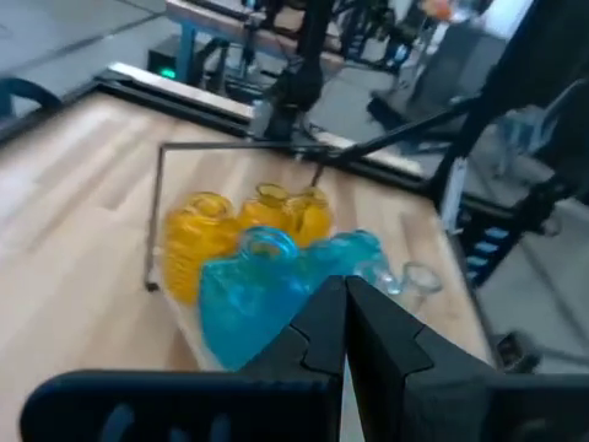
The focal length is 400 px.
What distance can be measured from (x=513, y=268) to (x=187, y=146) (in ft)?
8.41

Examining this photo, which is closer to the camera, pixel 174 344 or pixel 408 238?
pixel 174 344

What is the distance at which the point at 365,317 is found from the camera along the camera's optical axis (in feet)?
0.26

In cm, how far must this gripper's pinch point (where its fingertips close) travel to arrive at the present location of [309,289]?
22.8

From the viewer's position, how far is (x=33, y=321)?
0.39 metres

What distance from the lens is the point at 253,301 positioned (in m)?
0.30

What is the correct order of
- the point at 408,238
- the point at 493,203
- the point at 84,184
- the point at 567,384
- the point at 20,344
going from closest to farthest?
the point at 567,384 → the point at 20,344 → the point at 84,184 → the point at 408,238 → the point at 493,203

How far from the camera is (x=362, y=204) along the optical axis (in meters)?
0.76

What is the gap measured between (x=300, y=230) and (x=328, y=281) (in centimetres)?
33.5

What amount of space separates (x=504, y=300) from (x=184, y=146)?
2.21m

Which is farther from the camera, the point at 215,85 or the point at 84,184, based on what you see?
the point at 215,85

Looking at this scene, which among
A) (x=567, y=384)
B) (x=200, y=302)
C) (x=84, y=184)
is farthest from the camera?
(x=84, y=184)

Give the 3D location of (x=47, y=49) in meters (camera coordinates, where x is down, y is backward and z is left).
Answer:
(-1.280, -3.037, 1.847)

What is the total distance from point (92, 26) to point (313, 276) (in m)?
4.20

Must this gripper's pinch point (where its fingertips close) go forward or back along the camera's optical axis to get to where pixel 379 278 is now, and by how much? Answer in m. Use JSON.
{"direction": "forward", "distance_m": 0.182}

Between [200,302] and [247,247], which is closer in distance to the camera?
[247,247]

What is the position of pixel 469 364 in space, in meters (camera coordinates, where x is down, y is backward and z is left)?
(0.022, -0.059, -0.027)

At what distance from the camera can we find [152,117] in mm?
791

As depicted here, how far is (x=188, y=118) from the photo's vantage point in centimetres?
82.1

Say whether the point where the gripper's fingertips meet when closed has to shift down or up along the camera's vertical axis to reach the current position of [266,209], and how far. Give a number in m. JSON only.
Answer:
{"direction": "up", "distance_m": 0.031}

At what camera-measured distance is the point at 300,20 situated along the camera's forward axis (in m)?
2.01

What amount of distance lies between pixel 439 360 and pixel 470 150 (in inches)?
32.60

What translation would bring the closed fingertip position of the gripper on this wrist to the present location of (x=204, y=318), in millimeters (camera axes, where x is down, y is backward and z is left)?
(60, -218, 88)

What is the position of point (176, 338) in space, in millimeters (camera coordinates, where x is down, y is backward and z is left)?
(122, -417, 123)

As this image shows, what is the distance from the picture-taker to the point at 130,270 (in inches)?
18.55

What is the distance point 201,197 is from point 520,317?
2342mm

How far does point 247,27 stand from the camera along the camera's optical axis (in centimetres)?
170.7
